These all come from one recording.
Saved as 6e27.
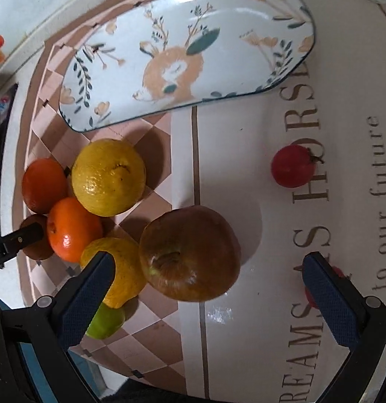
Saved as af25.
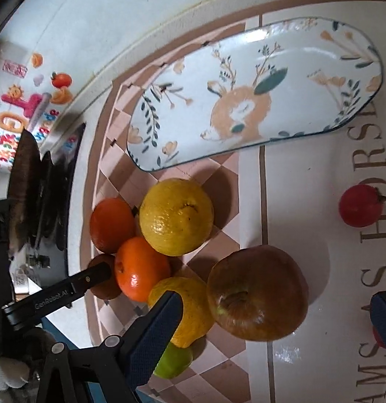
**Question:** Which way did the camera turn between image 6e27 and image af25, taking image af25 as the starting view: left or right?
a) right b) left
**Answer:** a

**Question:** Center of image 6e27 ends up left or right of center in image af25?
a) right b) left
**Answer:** a

